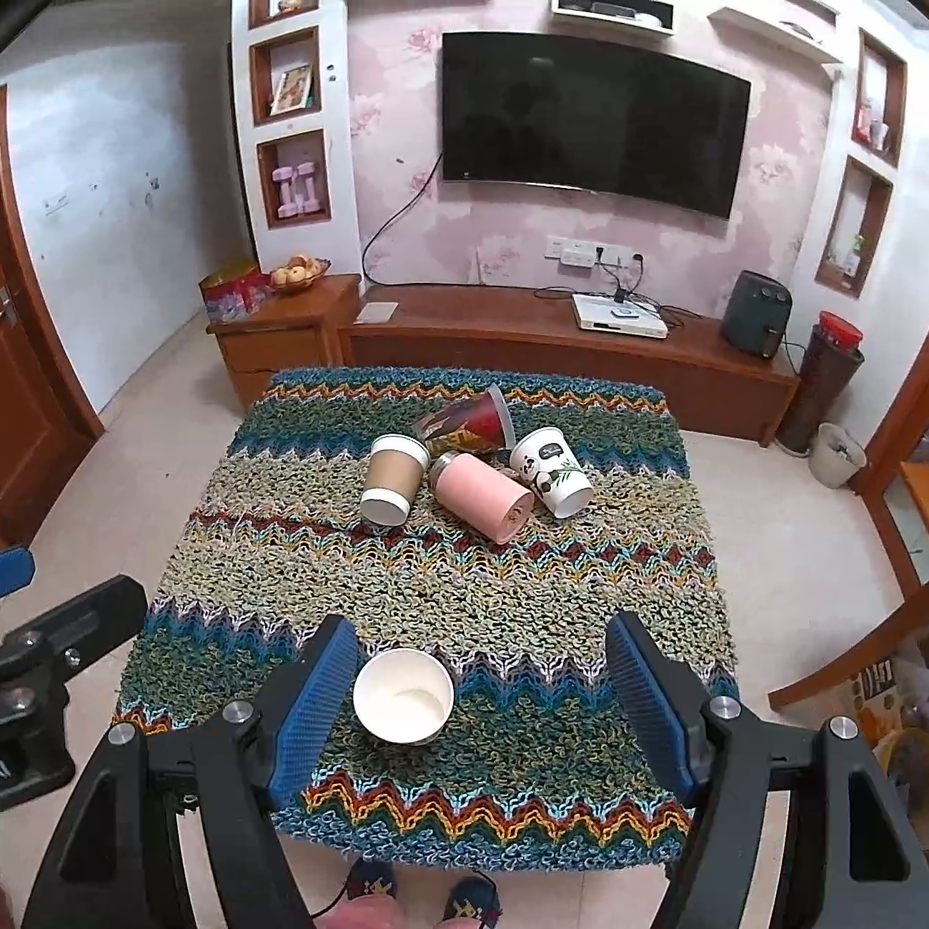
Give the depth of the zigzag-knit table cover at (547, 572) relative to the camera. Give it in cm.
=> 45.5 cm
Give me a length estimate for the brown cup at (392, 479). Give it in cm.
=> 10.1 cm
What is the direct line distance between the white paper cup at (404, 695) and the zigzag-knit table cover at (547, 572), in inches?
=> 8.3 in
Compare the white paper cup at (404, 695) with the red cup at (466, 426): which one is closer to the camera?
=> the white paper cup
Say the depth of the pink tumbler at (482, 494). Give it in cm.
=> 44.7 cm
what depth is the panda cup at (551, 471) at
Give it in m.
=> 0.469 m
